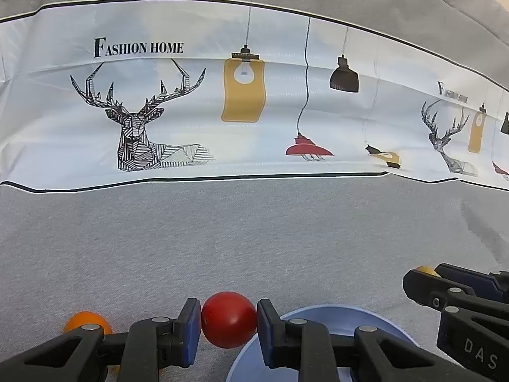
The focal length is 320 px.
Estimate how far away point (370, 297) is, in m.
0.310
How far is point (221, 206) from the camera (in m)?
0.364
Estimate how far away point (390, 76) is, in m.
0.482
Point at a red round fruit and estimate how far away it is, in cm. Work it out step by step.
Location: (228, 320)
Edge pixels: (229, 291), (229, 348)
Apparent size = 348 - 291 = 57 px
True size: about 2.8 cm
Depth = focal length * true size / apparent size = 320 * 2.8 / 57 = 15.7 cm
